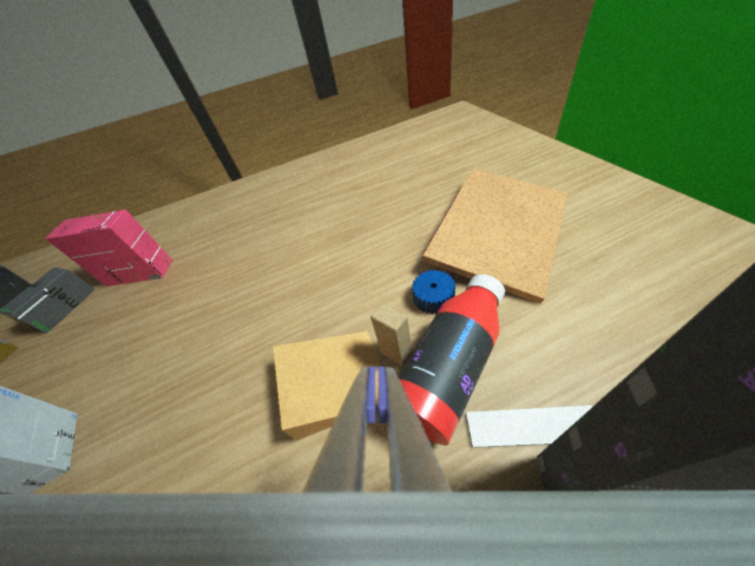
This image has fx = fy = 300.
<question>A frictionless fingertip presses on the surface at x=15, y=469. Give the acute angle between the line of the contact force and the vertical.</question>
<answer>90 deg</answer>
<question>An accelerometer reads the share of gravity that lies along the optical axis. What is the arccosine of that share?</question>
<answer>42 deg</answer>
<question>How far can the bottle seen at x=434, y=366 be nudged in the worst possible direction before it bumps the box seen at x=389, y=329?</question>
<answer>0.8 centimetres</answer>
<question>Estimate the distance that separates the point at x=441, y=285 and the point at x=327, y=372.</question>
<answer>12.7 centimetres</answer>
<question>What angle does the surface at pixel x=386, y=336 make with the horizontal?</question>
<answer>90 deg</answer>
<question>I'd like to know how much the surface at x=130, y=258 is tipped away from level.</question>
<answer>90 deg</answer>
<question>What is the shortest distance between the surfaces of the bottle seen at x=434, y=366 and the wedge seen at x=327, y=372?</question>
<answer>1.1 centimetres</answer>
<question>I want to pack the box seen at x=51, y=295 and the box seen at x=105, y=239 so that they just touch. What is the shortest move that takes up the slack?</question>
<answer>1.5 centimetres</answer>
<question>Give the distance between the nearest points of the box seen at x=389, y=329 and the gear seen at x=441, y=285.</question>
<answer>4.2 centimetres</answer>
